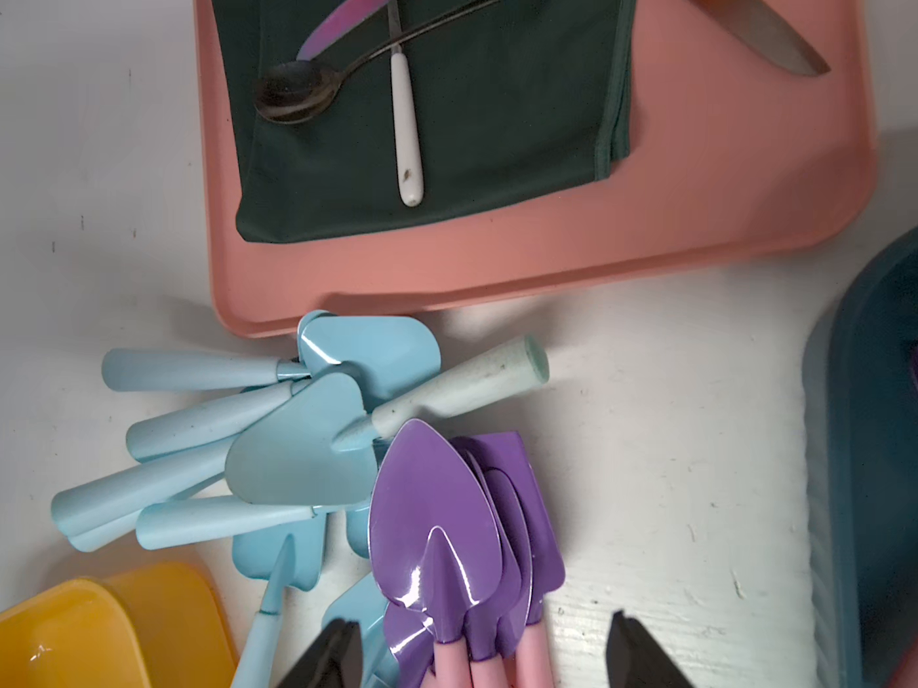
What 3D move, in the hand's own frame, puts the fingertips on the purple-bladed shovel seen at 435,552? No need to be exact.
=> The hand-frame displacement from the fingertips to the purple-bladed shovel seen at 435,552 is 25 mm to the left, 93 mm down and 114 mm forward.
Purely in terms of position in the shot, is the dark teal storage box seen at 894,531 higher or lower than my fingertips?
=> The dark teal storage box seen at 894,531 is higher in the shot.
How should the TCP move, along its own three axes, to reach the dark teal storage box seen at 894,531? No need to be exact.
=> Move 183 mm to the right, 53 mm down and 88 mm forward.
